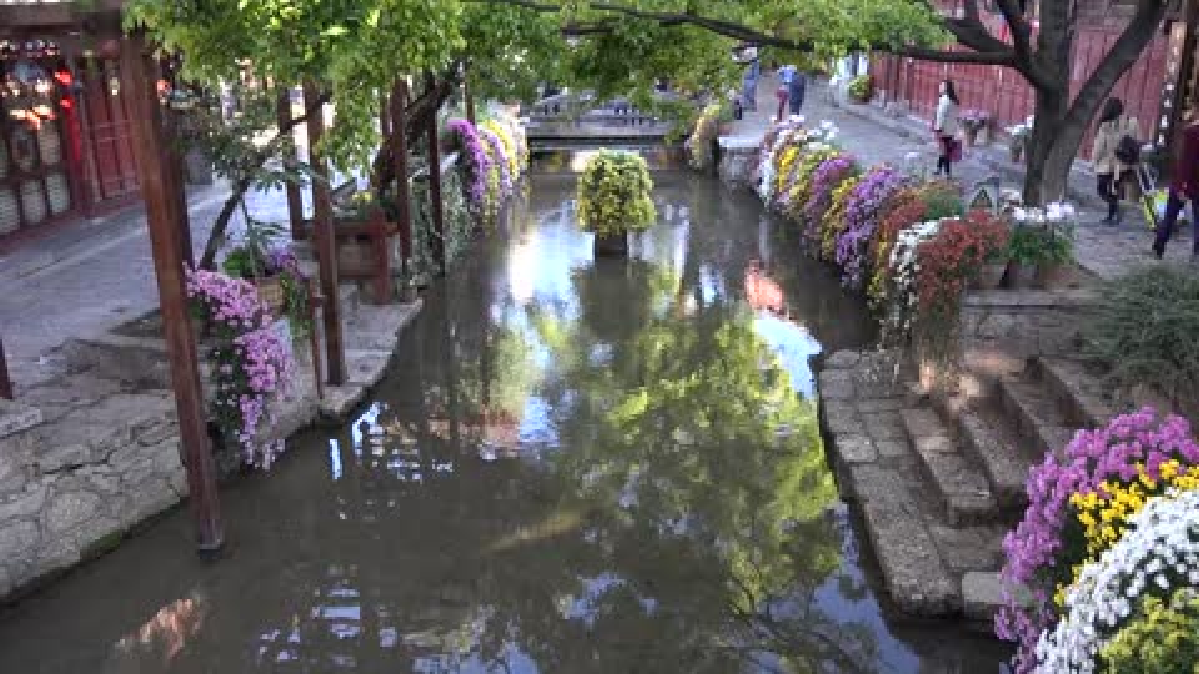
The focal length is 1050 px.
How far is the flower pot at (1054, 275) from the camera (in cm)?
759.4
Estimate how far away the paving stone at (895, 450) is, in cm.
754.3
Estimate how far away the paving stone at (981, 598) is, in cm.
558.6
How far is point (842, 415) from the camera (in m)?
8.20
